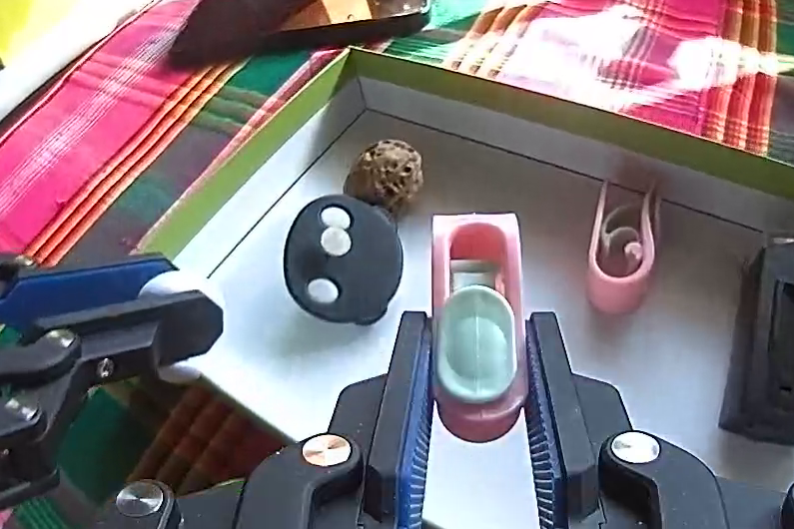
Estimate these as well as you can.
Let's figure out how wide the pink-and-mint clip @ (477, 306) is. [millimetres] Format: JSON
Answer:
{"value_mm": 16}
